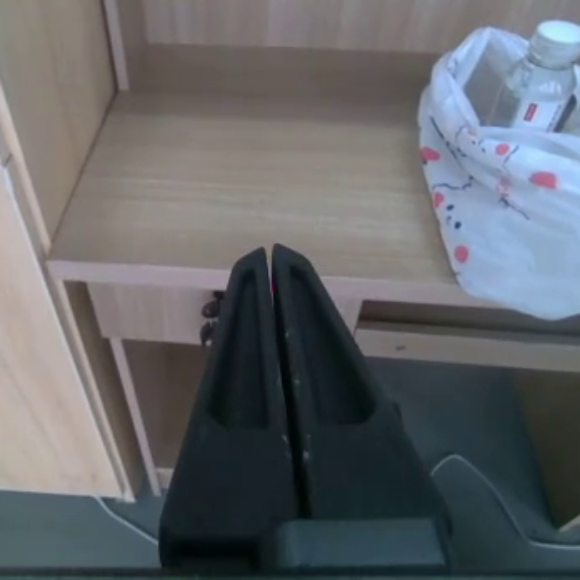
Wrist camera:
For the bottle, the width is 52 millimetres.
By my estimate, the bag is 425 millimetres from the camera.
